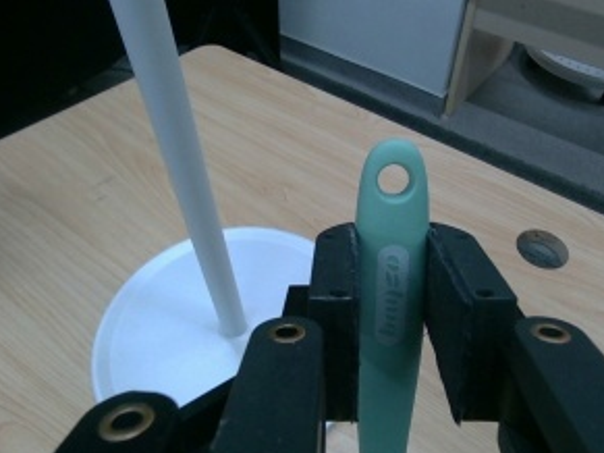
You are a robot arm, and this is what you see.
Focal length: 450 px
- Report the depth value at the handle seen at <391, 296>.
- 0.104 m.
- In this photo, does point <478, 366> lie less than 0.1 m from the point the shot was taken from? Write 1 for yes and 0 for no.
- 1
- Tell me how far into the scene point <530, 377> sits, measured from the camera.
- 0.060 m.
- What is the distance between the camera and point <571, 229>?
- 0.424 m.
- What's the z-distance of point <223, 194> from the camera?
- 0.473 m.
- Where along the depth axis is point <59, 204>, counting from the camera?
- 0.471 m.
